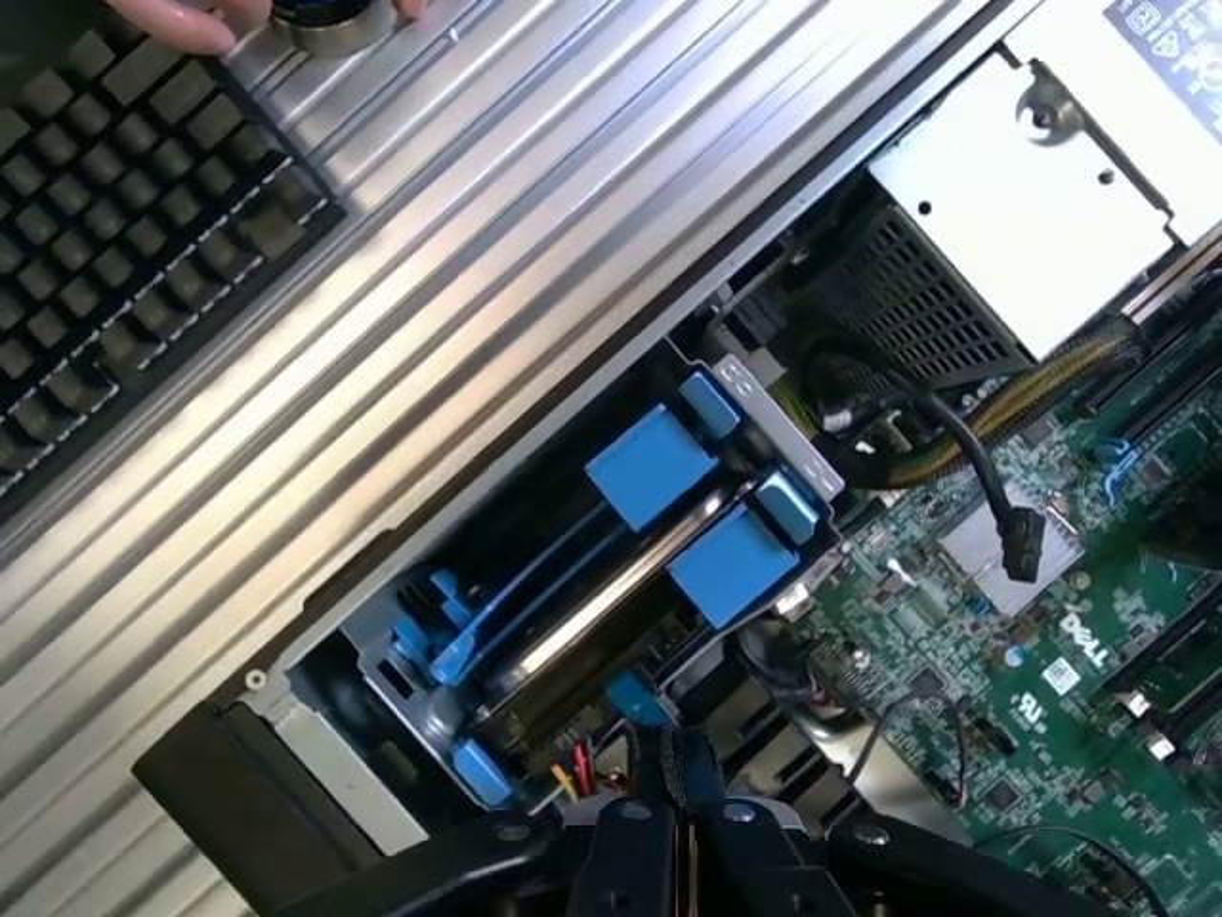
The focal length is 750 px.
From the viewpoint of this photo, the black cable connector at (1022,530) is 24.2 centimetres away.
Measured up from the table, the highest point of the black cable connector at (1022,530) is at 10.9 centimetres.
